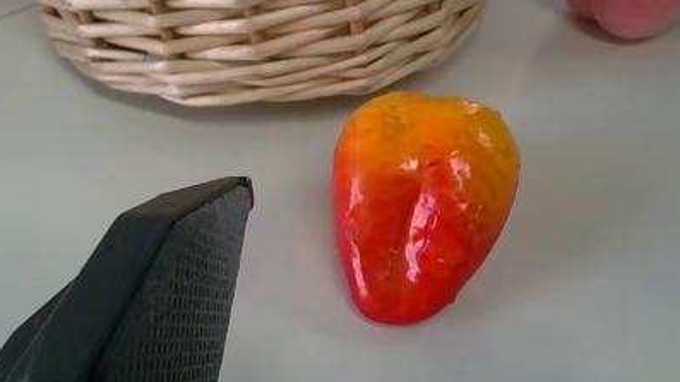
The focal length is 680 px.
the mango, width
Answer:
5.0 centimeters
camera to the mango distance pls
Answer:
18.2 centimeters
